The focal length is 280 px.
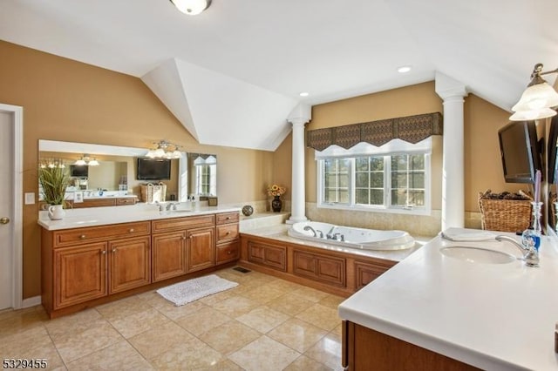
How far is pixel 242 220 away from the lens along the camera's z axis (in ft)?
14.9

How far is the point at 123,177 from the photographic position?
363 cm

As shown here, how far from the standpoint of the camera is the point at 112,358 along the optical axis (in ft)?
6.88

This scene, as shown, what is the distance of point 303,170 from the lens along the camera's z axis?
495 cm

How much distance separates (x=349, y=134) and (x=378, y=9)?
236 cm

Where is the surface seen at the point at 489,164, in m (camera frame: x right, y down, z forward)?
(2.53, -0.26, 3.40)

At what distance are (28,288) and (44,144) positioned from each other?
1.51 metres

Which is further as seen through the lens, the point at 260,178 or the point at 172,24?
the point at 260,178

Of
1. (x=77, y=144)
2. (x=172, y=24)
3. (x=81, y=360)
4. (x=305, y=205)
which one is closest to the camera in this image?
(x=81, y=360)

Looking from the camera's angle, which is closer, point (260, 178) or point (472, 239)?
point (472, 239)

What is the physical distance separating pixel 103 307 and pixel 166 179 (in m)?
1.76

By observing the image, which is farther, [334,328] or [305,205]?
[305,205]

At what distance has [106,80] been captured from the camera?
11.2 ft

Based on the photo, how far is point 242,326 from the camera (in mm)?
2557

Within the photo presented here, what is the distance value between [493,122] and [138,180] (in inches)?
178

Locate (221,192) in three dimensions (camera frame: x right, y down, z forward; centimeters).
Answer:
(-96, 12, 473)

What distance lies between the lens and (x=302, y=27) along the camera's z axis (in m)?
2.46

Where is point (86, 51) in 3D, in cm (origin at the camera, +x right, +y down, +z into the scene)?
(-203, -142, 299)

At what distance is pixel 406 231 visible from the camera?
13.2ft

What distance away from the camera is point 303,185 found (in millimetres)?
4945

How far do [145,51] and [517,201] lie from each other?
12.9 feet

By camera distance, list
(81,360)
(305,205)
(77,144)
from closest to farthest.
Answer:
1. (81,360)
2. (77,144)
3. (305,205)

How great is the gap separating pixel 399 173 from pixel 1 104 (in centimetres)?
472
